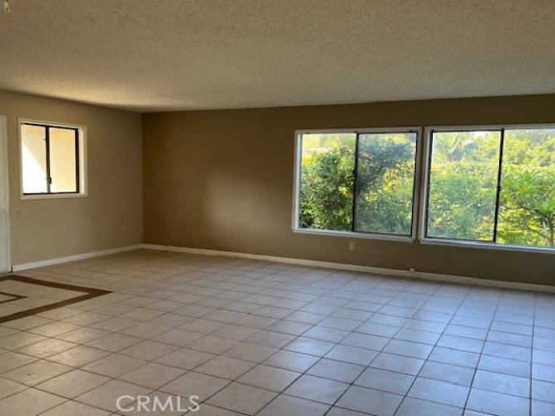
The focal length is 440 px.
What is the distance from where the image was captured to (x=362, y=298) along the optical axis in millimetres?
4974

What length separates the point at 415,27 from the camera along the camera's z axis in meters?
3.00

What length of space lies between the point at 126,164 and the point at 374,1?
5.97m

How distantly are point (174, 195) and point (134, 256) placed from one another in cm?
126

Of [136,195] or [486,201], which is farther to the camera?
[136,195]

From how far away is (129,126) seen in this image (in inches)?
300

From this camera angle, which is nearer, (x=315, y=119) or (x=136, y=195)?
(x=315, y=119)

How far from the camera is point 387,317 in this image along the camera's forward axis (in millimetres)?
4317

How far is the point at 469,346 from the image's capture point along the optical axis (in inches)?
143

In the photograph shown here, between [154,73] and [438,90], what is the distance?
322 centimetres

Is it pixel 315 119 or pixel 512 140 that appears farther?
pixel 315 119

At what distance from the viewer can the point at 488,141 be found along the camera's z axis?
5656mm

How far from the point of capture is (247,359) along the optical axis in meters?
3.26

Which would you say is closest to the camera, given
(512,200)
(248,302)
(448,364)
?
(448,364)

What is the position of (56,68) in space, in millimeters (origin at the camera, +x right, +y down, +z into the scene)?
(-2201, -1386, 4432)

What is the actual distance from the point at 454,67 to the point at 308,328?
2.73 metres

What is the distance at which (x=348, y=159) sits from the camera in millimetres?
6524

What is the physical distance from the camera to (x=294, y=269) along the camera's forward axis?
21.2 ft

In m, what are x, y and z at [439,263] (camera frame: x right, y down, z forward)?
(2.15, 0.73, 5.89)

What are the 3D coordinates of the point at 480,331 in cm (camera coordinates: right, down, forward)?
(182, 111, 398)

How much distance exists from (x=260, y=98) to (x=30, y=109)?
311 centimetres

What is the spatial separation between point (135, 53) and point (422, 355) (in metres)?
3.41

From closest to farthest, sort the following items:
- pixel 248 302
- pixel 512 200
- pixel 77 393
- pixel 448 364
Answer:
pixel 77 393 → pixel 448 364 → pixel 248 302 → pixel 512 200
